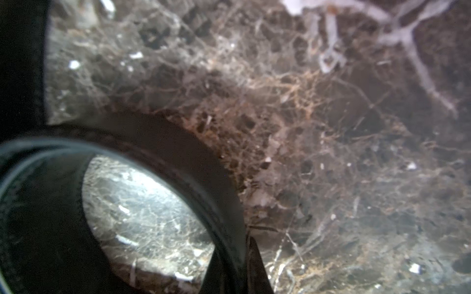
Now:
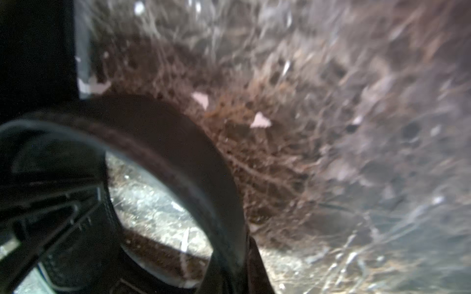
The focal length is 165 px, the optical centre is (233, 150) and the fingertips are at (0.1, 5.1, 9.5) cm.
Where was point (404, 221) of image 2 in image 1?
[314, 235]
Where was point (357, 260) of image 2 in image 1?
[286, 270]
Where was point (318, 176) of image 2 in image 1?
[245, 204]
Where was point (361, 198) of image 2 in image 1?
[281, 219]
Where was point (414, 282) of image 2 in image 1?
[330, 282]
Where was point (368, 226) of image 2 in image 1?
[290, 241]
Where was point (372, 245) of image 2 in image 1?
[294, 256]
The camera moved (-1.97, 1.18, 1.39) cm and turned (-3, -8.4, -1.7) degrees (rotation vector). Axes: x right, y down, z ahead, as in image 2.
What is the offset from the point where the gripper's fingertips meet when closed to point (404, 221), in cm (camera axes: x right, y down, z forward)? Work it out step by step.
Same point in image 1: (314, 235)
Lens distortion: small
Without the rotation = (314, 235) rotated by (3, 8.4, 1.7) degrees = (341, 234)
Disparity in x = 341 - 404 = -63 px
Pixels from centre = 341 - 233 = 108 px
Depth = (focal length * move right - pixels from centre * move ahead) / disparity = (165 * (-1.97) - 108 * 1.39) / (-63) = (-325.05 - 150.12) / (-63) = -475.17 / (-63) = 7.5 cm
Right of the camera = (x - centre x) * depth / focal length = (404 - 233) * 7.5 / 165 = 7.8 cm
Down from the camera = (y - centre y) * depth / focal length = (221 - 150) * 7.5 / 165 = 3.2 cm
From the fingertips = (right, down, depth) - fingertips = (7.8, 3.2, 7.5) - (0.1, 5.1, 9.5) = (7.7, -1.9, -2.0) cm
Is that point where the fingertips would close? no
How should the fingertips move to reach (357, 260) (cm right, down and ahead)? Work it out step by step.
Same point in image 1: (286, 270)
Lens distortion: small
Without the rotation = (286, 270) rotated by (3, 8.4, 1.7) degrees = (308, 266)
Disparity in x = 308 - 357 = -49 px
Pixels from centre = 308 - 233 = 75 px
Depth = (focal length * move right - pixels from centre * move ahead) / disparity = (165 * (-1.97) - 75 * 1.39) / (-49) = (-325.05 - 104.25) / (-49) = -429.3 / (-49) = 8.8 cm
Right of the camera ~ 6.6 cm
Down from the camera ~ 5.5 cm
From the fingertips = (right, down, depth) - fingertips = (6.6, 5.5, 8.8) - (0.1, 5.1, 9.5) = (6.5, 0.4, -0.7) cm
Is that point where the fingertips would close? no
